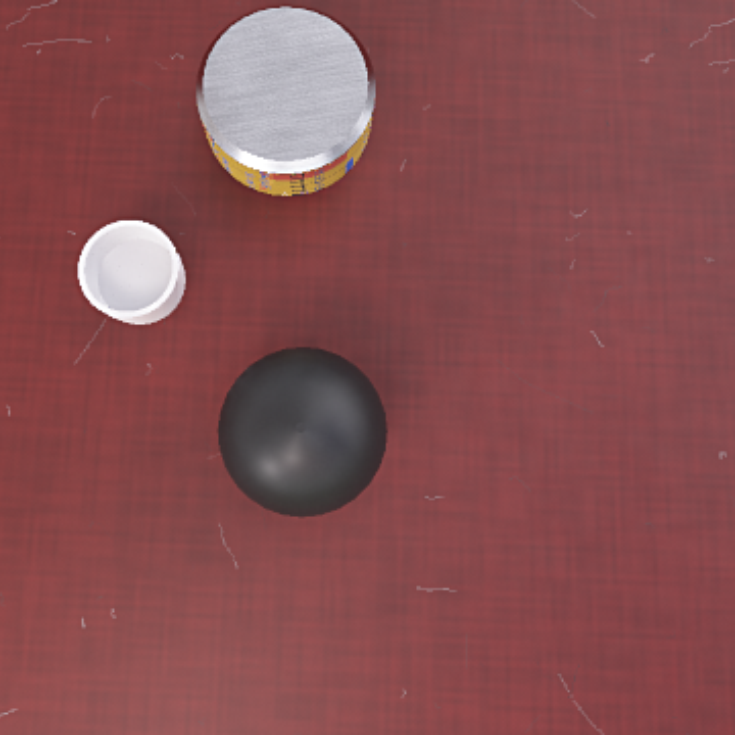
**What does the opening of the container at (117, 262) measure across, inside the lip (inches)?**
around 1.6 inches

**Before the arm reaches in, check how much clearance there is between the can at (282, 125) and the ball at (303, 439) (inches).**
around 3.3 inches

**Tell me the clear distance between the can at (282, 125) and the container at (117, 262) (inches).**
around 1.8 inches

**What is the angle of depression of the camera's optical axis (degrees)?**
around 81 degrees

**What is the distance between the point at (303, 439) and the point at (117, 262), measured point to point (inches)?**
around 5.7 inches

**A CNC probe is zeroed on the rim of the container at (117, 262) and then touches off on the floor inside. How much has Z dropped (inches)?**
around 0.7 inches

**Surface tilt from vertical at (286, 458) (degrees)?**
around 69 degrees

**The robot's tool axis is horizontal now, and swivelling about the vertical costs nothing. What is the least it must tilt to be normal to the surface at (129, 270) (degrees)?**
around 90 degrees

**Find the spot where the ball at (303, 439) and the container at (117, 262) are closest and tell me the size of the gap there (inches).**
around 2.1 inches

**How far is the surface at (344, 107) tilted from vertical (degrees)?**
around 90 degrees

